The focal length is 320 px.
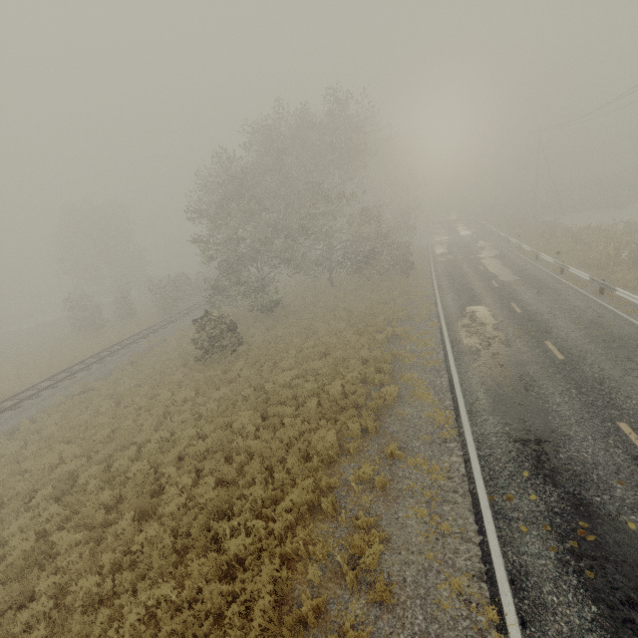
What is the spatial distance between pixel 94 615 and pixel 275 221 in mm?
22455

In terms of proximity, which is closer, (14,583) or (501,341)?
(14,583)

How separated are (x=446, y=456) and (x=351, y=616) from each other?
4423 mm

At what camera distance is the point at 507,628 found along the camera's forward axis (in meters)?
5.00

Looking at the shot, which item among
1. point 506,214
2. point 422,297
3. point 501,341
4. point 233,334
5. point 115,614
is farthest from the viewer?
point 506,214

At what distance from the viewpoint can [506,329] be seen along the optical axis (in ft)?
47.5

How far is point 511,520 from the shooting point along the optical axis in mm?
6500

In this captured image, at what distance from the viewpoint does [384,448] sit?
9195 millimetres

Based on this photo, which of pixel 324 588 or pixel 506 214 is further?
pixel 506 214

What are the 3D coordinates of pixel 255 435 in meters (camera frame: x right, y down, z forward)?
(-2.30, 4.22, 11.58)

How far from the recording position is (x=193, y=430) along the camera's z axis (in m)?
11.9

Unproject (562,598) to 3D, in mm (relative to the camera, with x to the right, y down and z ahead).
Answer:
(3937, 4516, 5152)

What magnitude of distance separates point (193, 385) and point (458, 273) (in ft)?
69.3

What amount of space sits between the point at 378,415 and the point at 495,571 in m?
5.46

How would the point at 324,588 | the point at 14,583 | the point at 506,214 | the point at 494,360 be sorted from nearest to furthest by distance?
the point at 324,588, the point at 14,583, the point at 494,360, the point at 506,214

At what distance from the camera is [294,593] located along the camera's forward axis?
20.7ft

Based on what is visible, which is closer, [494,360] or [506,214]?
[494,360]

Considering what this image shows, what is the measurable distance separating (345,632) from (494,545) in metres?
3.18

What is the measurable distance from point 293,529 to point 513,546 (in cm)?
468

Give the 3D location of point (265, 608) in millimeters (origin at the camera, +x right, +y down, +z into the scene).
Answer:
(-959, 5206, 5734)

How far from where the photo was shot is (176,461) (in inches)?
425

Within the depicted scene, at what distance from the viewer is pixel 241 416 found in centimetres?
1222
